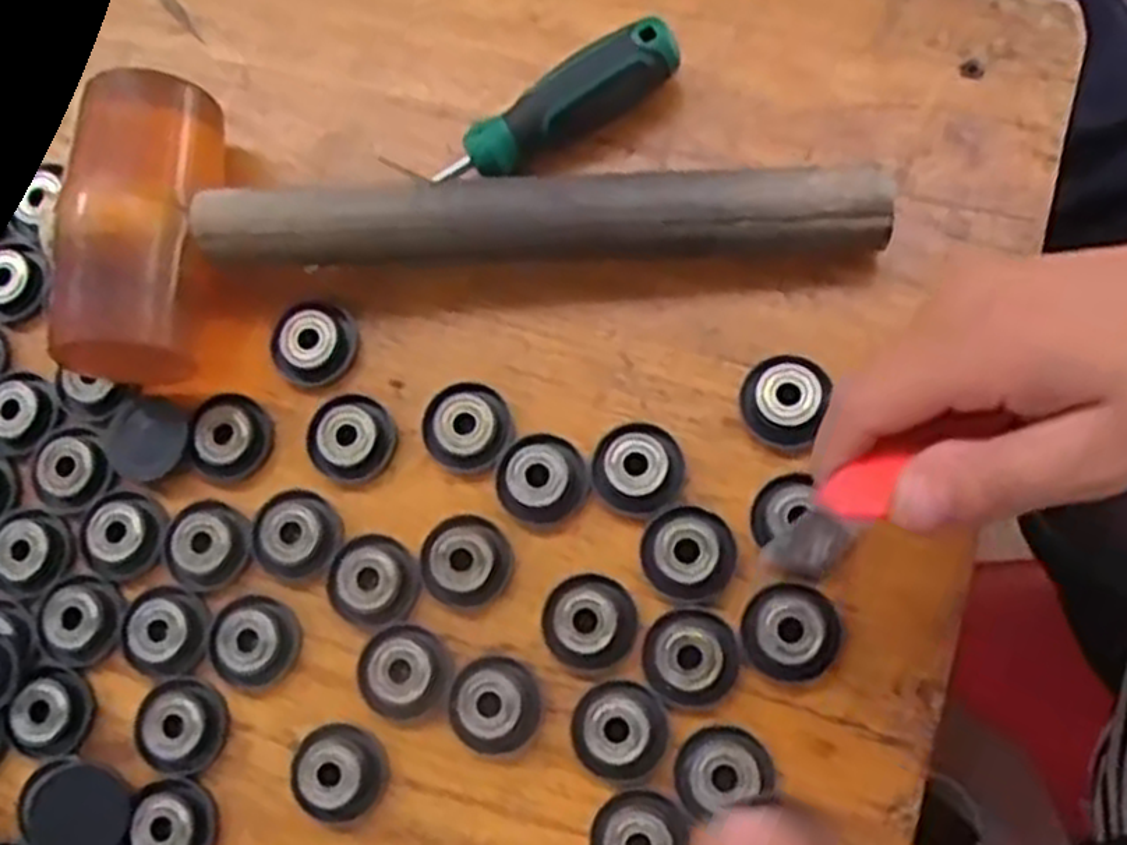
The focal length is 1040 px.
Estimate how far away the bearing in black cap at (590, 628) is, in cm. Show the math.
Edge pixels: (541, 622), (638, 622)
True span ≈ 3.3 cm
Span in pixels = 638 − 541 = 97 px
Depth = focal length × true span ÷ span in pixels = 1040 × 3.3 ÷ 97 = 35.4 cm
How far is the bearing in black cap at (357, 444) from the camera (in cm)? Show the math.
Edge pixels: (306, 439), (397, 439)
True span ≈ 3.4 cm
Span in pixels = 397 − 306 = 91 px
Depth = focal length × true span ÷ span in pixels = 1040 × 3.4 ÷ 91 = 38.9 cm
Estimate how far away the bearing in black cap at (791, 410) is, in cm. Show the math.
Edge pixels: (786, 354), (787, 452)
True span ≈ 3.4 cm
Span in pixels = √((787 − 786)² + (452 − 354)²) = 98 px
Depth = focal length × true span ÷ span in pixels = 1040 × 3.4 ÷ 98 = 36.1 cm
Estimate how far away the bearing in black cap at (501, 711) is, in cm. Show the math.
Edge pixels: (495, 656), (495, 754)
True span ≈ 3.4 cm
Span in pixels = 754 − 656 = 98 px
Depth = focal length × true span ÷ span in pixels = 1040 × 3.4 ÷ 98 = 36.1 cm
